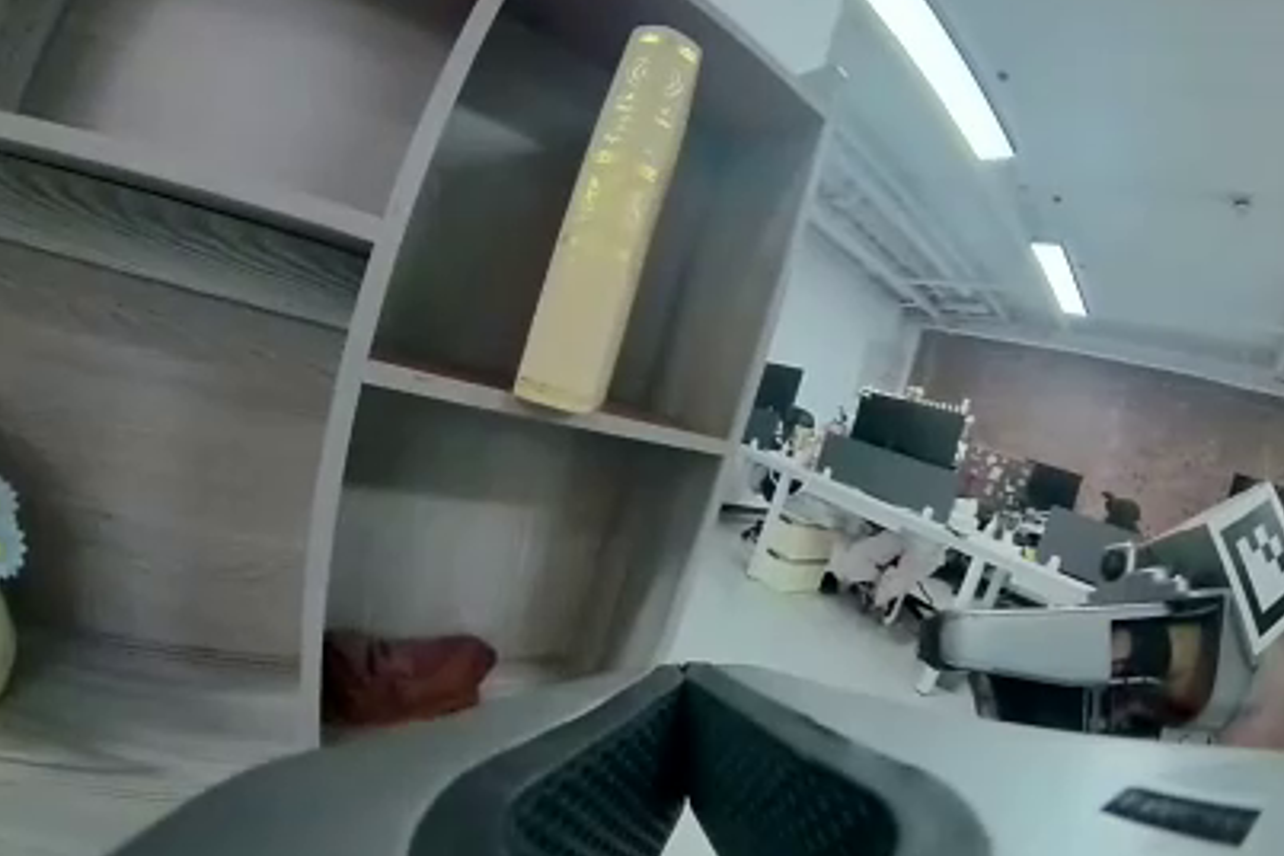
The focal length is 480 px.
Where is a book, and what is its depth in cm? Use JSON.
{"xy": [605, 225], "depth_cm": 24.1}
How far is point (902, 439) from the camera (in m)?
2.401
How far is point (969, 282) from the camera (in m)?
4.023
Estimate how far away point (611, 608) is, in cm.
43.1
